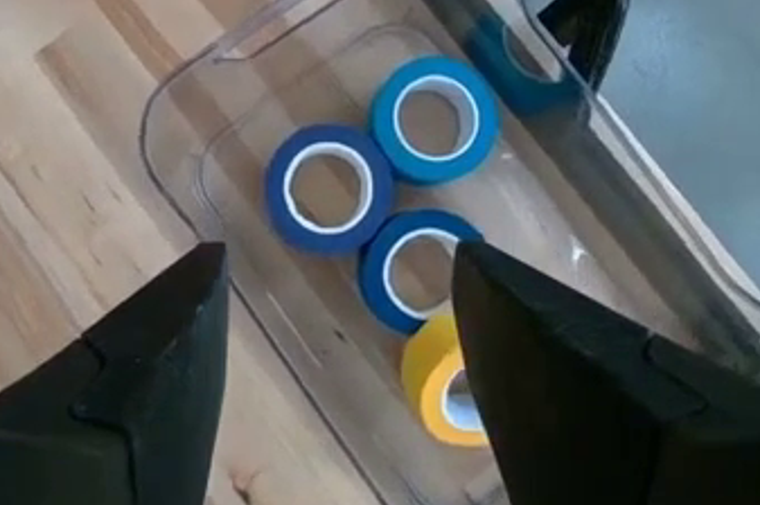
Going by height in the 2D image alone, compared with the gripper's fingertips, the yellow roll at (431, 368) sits lower.
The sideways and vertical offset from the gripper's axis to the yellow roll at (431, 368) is 5.4cm to the right and 14.6cm down.
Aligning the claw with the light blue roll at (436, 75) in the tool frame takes 6.5cm to the right and 3.8cm down.
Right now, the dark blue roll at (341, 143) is 24.2cm from the gripper tips.
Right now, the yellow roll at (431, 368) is 22.7cm from the gripper tips.
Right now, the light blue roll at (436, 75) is 26.3cm from the gripper tips.
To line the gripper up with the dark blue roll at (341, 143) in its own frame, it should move 1.8cm to the right and 6.6cm down.
